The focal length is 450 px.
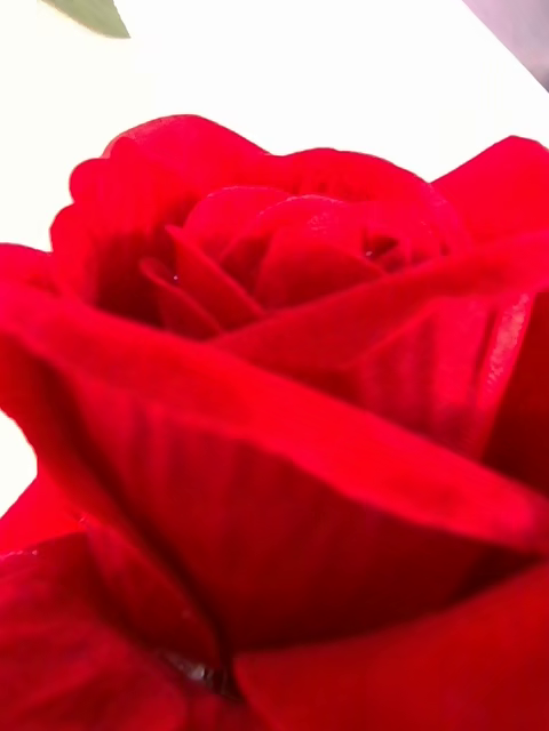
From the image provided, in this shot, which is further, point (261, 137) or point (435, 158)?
point (435, 158)

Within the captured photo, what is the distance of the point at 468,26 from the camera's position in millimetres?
271

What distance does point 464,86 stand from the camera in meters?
0.278

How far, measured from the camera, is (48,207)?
181mm

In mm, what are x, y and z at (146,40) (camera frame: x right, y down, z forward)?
(-51, -138, 187)

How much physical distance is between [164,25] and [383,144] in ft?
0.427

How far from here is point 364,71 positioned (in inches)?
9.49

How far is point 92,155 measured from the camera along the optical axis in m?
0.185

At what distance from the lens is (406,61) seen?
254 millimetres

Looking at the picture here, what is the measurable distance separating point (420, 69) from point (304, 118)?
0.291 ft

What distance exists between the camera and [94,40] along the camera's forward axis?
178mm

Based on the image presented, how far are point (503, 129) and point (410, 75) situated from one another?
3.59 inches

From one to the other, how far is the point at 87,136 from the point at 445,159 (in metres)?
0.213

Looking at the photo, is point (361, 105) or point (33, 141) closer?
point (33, 141)

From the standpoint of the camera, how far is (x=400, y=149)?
0.263 metres

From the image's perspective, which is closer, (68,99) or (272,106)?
(68,99)

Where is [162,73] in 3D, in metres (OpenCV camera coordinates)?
(-0.046, -0.127, 0.193)
